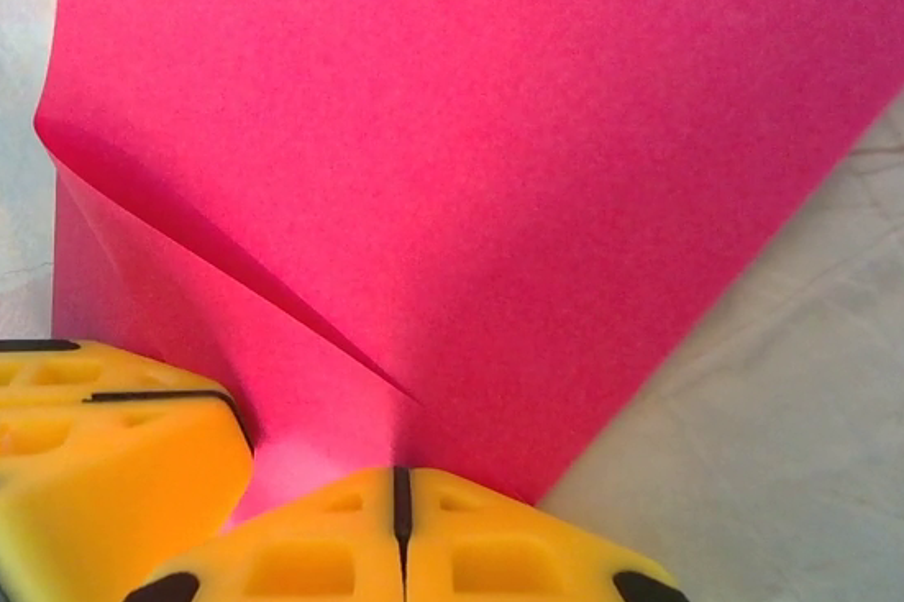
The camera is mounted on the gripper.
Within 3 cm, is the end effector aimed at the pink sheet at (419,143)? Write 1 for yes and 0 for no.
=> 0
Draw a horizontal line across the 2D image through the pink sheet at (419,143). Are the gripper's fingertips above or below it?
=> below
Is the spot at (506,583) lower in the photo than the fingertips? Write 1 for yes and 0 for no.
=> 1
